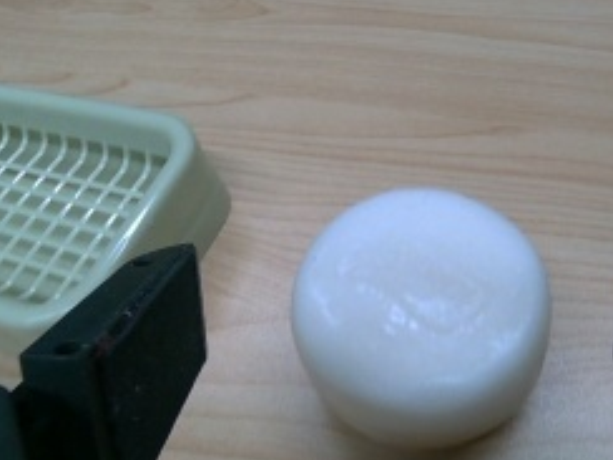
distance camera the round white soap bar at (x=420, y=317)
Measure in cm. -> 12.2 cm
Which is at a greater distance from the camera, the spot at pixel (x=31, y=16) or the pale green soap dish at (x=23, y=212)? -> The spot at pixel (x=31, y=16)
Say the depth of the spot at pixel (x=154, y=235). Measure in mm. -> 170 mm
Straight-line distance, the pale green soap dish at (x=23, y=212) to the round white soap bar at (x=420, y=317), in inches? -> 6.0 in
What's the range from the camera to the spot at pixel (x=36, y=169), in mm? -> 216 mm
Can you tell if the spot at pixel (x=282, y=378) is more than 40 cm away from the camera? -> No
